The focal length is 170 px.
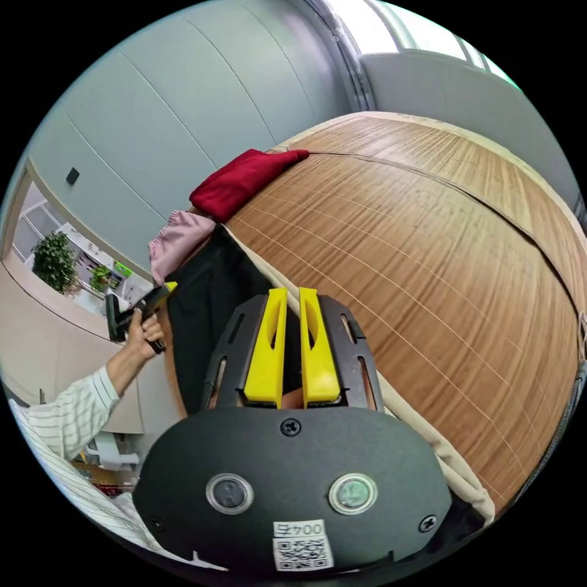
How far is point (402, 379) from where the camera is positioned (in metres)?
0.172

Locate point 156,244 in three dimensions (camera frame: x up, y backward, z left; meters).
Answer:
(0.204, -0.510, 0.545)

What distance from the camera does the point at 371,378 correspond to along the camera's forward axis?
64mm

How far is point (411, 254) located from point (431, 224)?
0.101 meters

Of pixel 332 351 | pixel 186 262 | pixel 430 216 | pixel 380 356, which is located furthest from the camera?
pixel 186 262

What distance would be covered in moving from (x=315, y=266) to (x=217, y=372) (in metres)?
0.244

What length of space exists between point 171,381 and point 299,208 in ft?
1.581

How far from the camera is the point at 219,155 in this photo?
98.6cm

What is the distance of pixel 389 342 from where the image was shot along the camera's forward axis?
7.73 inches

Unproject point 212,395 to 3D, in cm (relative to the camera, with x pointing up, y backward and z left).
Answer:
(-4.1, -5.9, 3.5)

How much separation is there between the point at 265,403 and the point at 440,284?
10.90 inches

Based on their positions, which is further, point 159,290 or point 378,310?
point 159,290

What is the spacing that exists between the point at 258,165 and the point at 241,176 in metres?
0.082

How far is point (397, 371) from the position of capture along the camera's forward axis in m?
0.178

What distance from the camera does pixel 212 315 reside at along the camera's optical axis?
31.3 cm

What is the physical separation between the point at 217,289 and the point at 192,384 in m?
0.199

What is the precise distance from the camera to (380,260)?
0.248 meters

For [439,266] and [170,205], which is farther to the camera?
[170,205]

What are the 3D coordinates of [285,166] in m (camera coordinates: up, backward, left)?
(0.465, -0.497, 0.040)

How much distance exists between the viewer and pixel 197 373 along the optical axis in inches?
10.44

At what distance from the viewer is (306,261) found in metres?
0.295

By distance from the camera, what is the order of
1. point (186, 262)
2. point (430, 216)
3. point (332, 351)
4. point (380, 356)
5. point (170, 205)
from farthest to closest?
point (170, 205) → point (186, 262) → point (430, 216) → point (380, 356) → point (332, 351)

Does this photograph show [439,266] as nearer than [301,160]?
Yes
